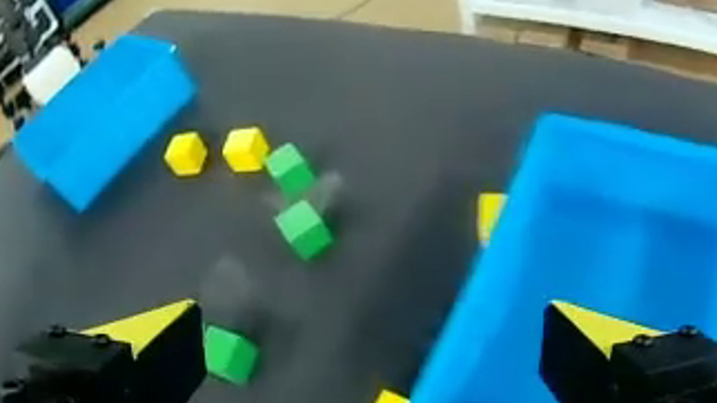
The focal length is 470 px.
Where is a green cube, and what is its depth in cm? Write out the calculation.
Location: (301, 225)
Endpoints: (289, 207), (320, 253)
Size in pixels = √((320 - 289)² + (253 - 207)²) = 55 px
Real size ≈ 4.3 cm
Distance from the camera = focal length · real size / size in pixels = 470 · 4.3 / 55 = 36.7 cm
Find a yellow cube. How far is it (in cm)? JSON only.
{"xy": [248, 148], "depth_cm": 42.5}
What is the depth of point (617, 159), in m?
0.294
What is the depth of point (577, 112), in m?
0.403
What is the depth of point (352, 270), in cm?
34.5
